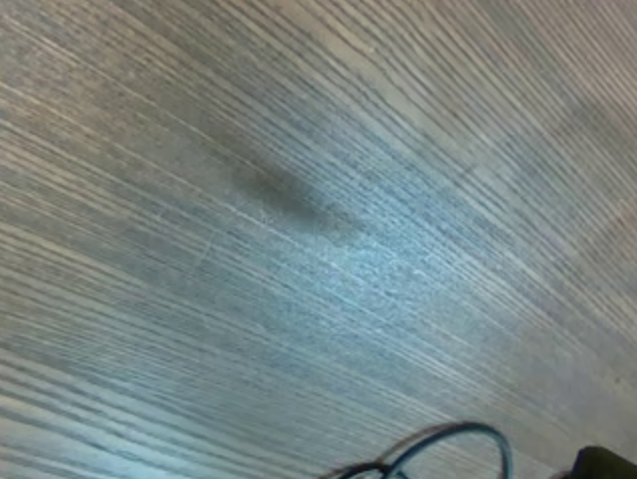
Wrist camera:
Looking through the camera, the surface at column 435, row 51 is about 8.5in away.
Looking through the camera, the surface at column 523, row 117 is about 9.7in away.
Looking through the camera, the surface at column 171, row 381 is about 8.9in away.
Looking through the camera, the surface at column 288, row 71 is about 7.6in away.
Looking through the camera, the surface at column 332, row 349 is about 10.0in away.
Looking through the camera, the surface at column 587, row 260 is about 12.0in away.
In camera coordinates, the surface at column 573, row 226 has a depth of 11.4in.
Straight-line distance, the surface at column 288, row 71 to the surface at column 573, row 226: 6.2in.
